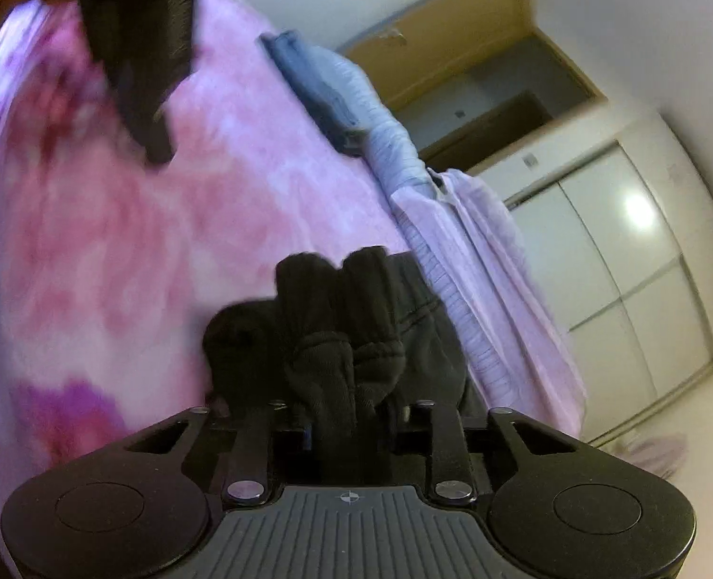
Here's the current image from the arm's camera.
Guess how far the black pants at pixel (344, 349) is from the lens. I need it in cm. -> 11.4cm
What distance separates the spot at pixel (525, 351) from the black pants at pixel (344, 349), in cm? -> 69.4cm
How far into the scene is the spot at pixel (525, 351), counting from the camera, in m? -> 0.694m
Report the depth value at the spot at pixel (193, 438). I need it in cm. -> 7.0cm
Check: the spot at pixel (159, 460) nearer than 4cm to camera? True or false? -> false
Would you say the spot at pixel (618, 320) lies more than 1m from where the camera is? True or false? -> true
